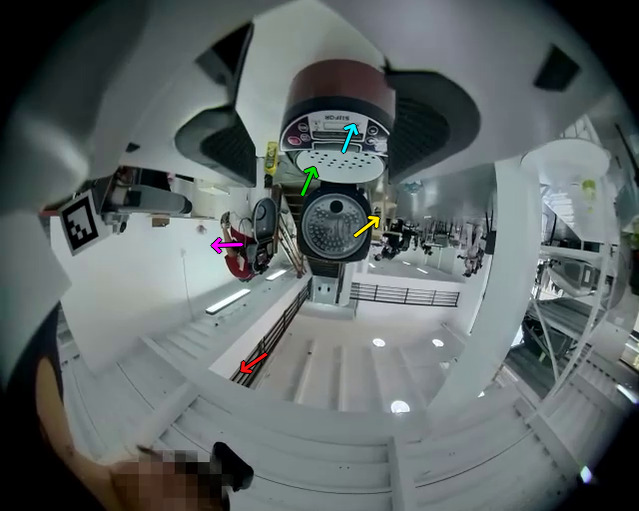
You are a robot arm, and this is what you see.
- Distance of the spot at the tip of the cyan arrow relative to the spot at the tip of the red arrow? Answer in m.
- Around 3.10 m.
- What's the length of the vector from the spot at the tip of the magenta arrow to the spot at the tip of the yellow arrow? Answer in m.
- Somewhere around 3.20 m.
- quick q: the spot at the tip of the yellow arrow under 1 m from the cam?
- nope
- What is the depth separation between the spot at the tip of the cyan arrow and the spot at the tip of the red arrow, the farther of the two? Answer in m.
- My estimate is 1.84 m.
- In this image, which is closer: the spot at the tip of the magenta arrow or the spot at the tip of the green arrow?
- It's the spot at the tip of the green arrow.
